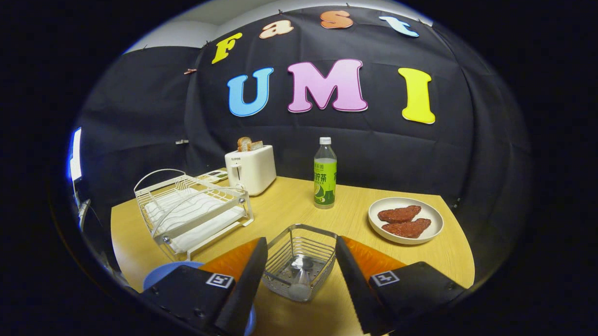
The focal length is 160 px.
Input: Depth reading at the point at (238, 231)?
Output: In camera coordinates, the point at (238, 231) has a depth of 0.330 m.
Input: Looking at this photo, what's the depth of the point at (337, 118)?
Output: The camera depth at the point at (337, 118) is 0.617 m.
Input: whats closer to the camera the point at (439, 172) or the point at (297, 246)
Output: Comparing how far the point at (439, 172) and the point at (297, 246) are from the camera, the nearer is the point at (297, 246).
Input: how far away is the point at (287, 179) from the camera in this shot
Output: Seen from the camera, the point at (287, 179) lies at a depth of 0.691 m.
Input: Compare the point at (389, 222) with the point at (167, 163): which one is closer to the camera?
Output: Of the point at (389, 222) and the point at (167, 163), the one in front from the camera's view is the point at (389, 222).
